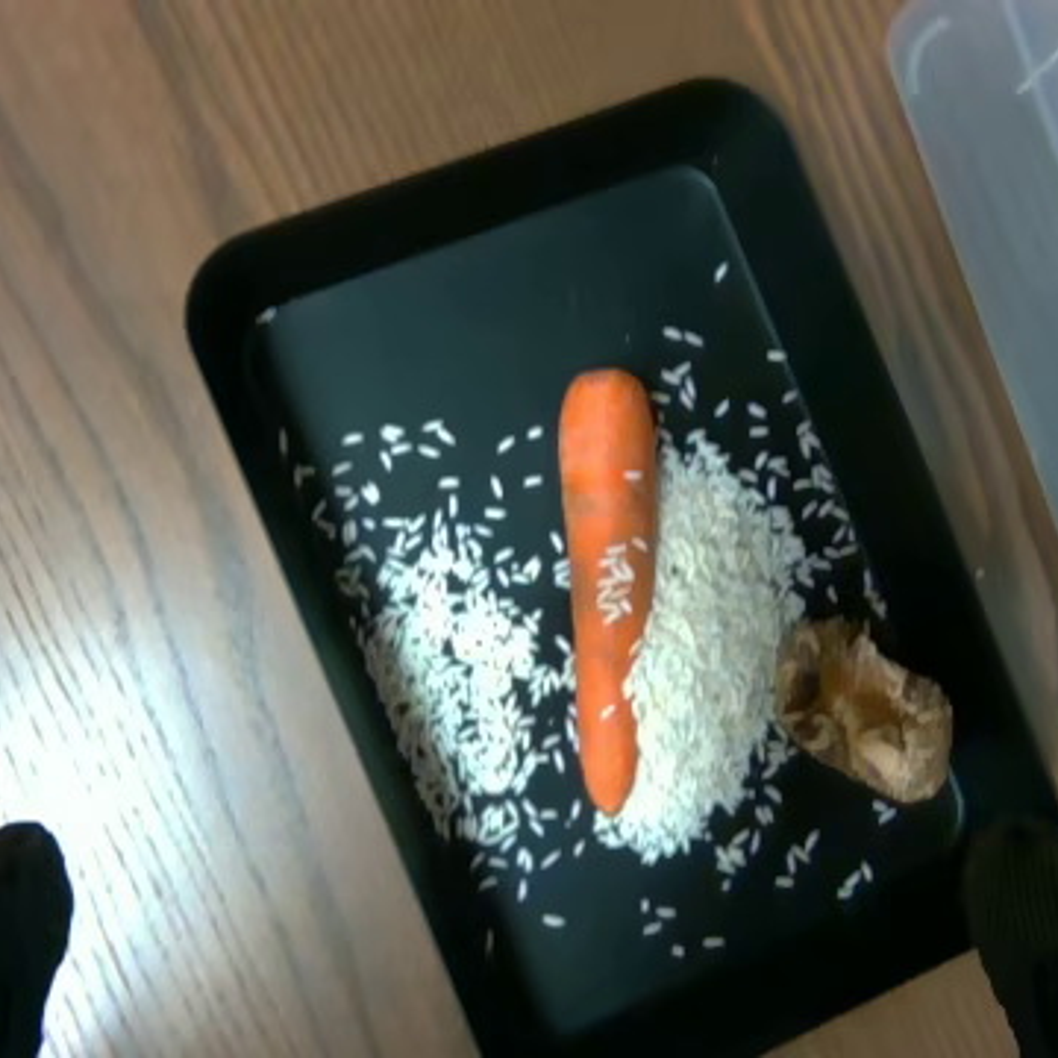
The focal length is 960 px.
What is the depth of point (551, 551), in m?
0.307
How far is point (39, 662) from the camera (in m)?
0.289
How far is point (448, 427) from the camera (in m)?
0.305
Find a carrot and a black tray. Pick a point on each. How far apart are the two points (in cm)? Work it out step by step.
Carrot: pixel (609, 430), depth: about 28.7 cm
Black tray: pixel (504, 274), depth: about 30.9 cm
Offset across the image: about 6.2 cm
Depth offset = 30.9 - 28.7 = 2.2 cm
Distance = sqrt(offset across the image^2 + depth offset^2) = sqrt(6.2^2 + 2.2^2) = 6.6 cm
